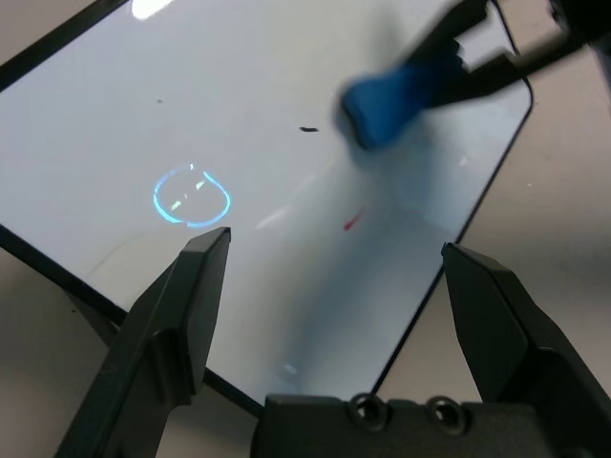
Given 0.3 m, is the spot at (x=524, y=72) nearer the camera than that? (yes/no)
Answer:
yes
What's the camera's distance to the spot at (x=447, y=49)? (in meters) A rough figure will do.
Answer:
Looks like 0.19 m.
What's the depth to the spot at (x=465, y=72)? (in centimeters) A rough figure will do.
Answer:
Looks like 19 cm.
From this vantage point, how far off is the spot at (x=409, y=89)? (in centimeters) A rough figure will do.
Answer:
It's 20 cm away.
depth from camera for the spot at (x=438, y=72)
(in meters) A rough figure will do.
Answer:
Depth: 0.19 m.
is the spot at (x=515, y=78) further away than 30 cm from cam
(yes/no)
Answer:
no
